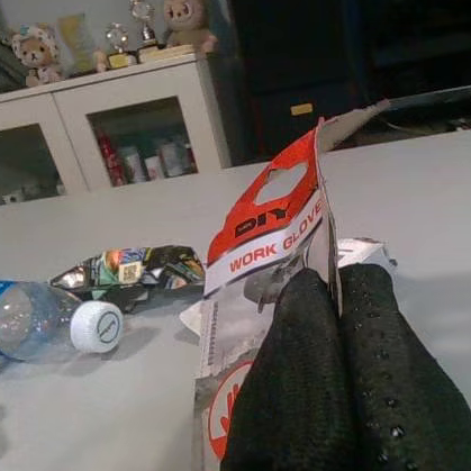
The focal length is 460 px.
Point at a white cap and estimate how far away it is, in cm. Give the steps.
Pixel: (96, 324)
Endpoints: (70, 327), (121, 327)
Apparent span = 121 - 70 = 51 px
Actual span ≈ 2.9 cm
Depth = focal length * actual span / apparent span = 460 * 2.9 / 51 = 26.2 cm
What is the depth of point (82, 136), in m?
1.081
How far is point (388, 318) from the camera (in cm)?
7.4
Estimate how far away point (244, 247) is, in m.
0.156
